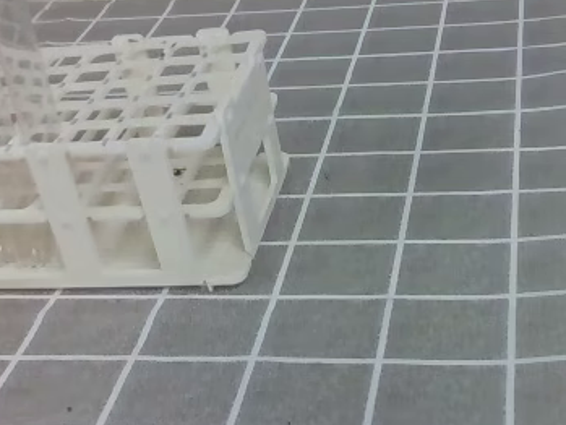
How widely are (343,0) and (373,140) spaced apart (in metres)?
0.199

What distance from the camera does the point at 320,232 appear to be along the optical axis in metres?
0.438

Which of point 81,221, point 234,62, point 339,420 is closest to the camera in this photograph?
point 339,420

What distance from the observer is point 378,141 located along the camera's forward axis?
0.502 m

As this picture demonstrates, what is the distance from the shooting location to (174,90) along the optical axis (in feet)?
1.453

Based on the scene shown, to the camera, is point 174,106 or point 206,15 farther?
point 206,15

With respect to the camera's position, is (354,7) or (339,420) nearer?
(339,420)

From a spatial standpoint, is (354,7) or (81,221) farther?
(354,7)

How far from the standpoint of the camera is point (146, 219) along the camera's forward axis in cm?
39.3

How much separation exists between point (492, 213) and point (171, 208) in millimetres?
142

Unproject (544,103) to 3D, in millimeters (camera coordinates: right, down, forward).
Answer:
(135, -57, 512)

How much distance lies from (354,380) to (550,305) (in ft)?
0.273

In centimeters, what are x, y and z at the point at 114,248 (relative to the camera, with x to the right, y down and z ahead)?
(-7.0, 1.5, 41.4)

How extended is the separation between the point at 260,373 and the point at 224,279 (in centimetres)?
5.9

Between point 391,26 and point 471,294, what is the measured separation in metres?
0.281

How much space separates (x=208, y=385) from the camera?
0.363 metres

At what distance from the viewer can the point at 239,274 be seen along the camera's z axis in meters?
0.412

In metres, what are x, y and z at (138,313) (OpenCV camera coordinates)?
(-0.059, 0.042, 0.406)

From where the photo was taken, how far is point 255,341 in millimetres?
380

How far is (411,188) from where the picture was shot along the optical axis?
1.504ft

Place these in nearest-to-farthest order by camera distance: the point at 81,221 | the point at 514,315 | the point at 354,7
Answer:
the point at 514,315, the point at 81,221, the point at 354,7

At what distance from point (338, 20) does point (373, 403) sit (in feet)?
1.181

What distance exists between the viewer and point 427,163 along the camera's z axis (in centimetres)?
47.7
